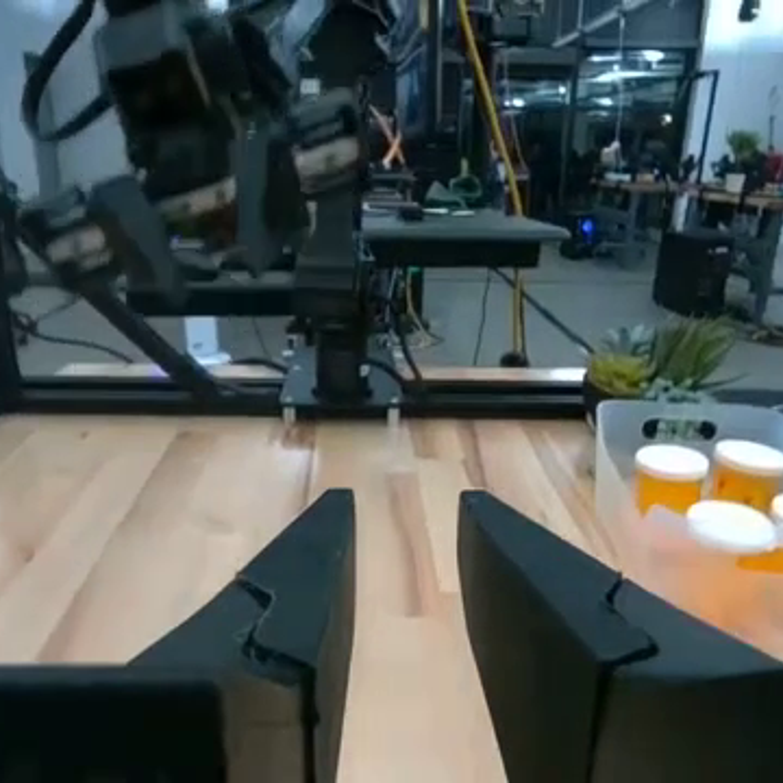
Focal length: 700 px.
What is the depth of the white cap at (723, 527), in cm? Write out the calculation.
Real size ≈ 4.8 cm
Edge pixels: (688, 527), (773, 527)
Apparent size = 773 - 688 = 85 px
Depth = focal length · real size / apparent size = 700 · 4.8 / 85 = 39.5 cm
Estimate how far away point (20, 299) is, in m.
0.715
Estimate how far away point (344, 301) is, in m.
0.683
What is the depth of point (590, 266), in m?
5.349
